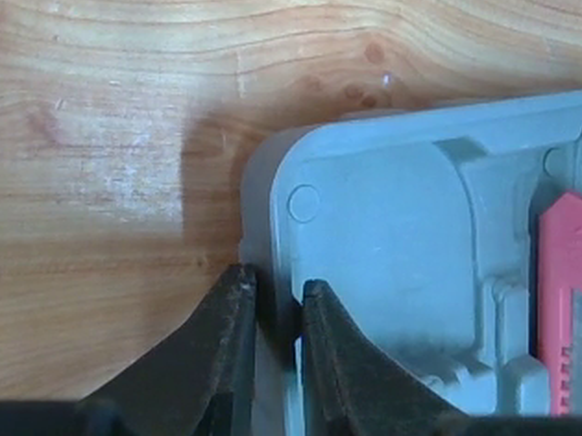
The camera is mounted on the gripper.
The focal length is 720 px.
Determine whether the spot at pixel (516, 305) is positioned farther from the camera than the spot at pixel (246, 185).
yes
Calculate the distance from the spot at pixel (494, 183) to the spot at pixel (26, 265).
My estimate is 11.7 cm.
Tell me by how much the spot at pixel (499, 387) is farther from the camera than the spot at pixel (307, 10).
The spot at pixel (499, 387) is 3.9 cm farther back.
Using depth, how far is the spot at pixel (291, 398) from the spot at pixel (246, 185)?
approx 4.5 cm
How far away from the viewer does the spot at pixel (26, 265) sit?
13.7 cm.
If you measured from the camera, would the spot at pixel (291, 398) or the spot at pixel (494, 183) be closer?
The spot at pixel (291, 398) is closer.
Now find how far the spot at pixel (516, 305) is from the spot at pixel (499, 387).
Roughly 2.3 cm in a straight line.
